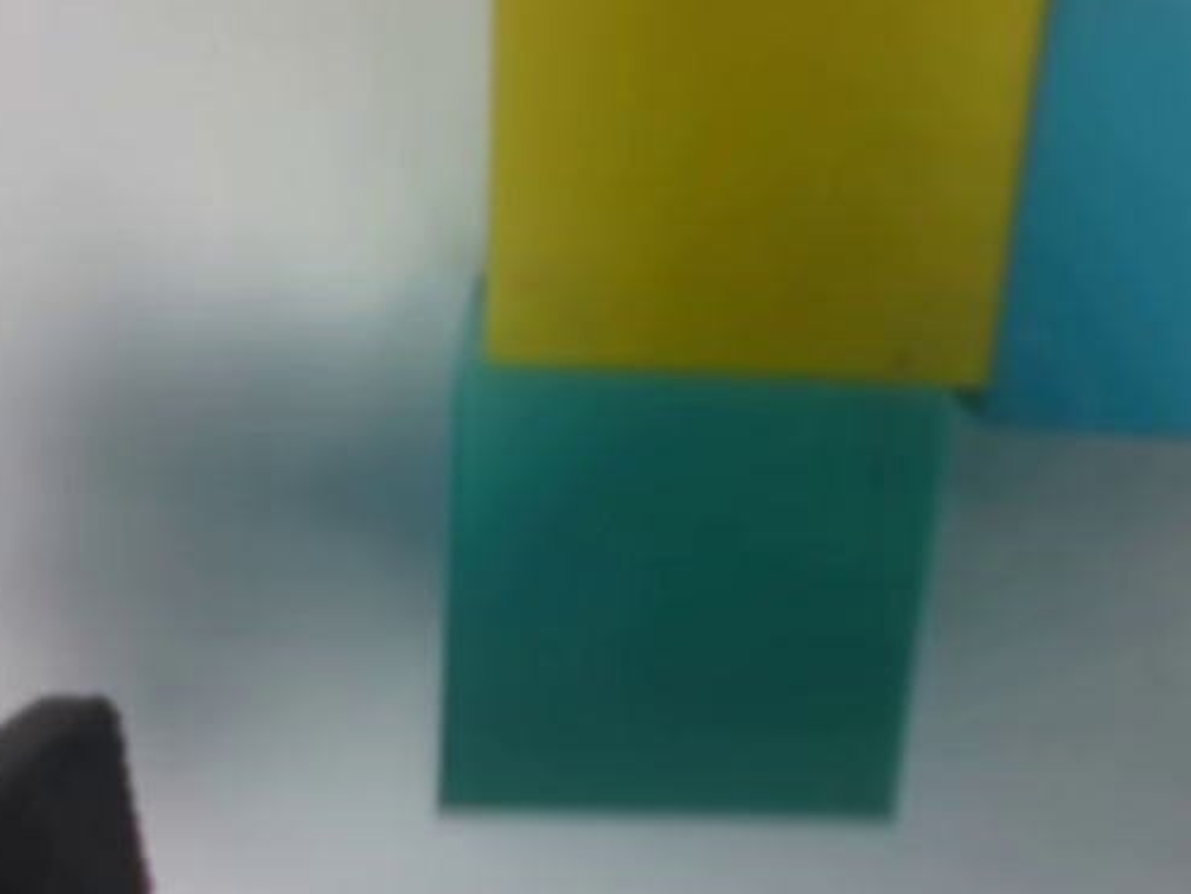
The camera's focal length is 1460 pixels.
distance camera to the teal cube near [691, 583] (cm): 12
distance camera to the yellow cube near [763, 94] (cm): 11
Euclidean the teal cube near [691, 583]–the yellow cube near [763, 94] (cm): 4
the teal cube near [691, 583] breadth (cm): 4
